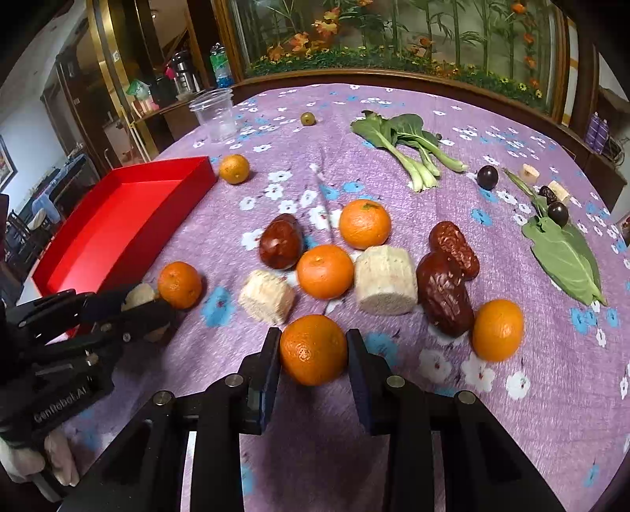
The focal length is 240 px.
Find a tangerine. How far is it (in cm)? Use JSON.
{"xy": [314, 347], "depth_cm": 10.1}
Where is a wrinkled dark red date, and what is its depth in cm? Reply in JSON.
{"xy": [445, 237], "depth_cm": 14.2}
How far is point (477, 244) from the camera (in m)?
0.159
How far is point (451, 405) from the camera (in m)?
0.064
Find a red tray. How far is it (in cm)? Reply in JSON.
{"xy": [110, 240], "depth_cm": 22.2}
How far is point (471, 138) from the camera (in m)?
0.279
